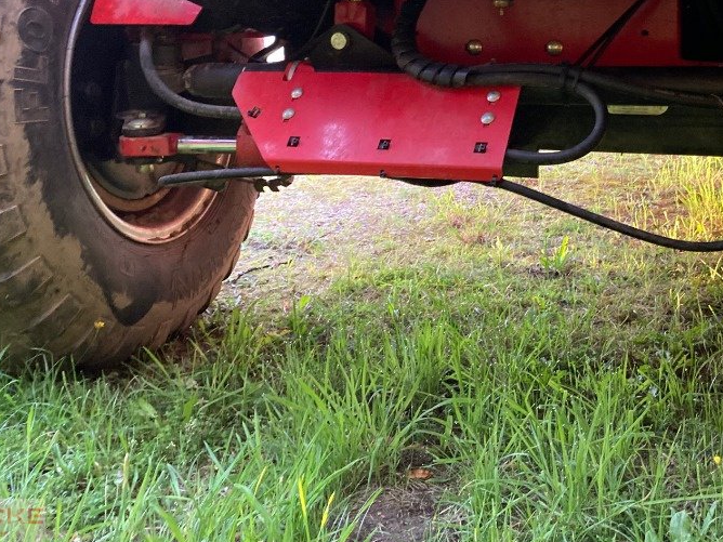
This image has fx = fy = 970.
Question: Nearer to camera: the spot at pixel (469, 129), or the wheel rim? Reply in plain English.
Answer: The spot at pixel (469, 129) is nearer the lens.

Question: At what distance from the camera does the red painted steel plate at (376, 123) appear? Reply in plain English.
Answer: The depth is 6.4 feet.

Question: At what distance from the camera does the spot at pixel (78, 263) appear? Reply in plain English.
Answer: Roughly 6.8 feet from the viewpoint.

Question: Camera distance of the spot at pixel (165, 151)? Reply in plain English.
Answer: 7.1 feet or so.

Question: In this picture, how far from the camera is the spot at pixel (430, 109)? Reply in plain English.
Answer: Close to 6.4 feet.

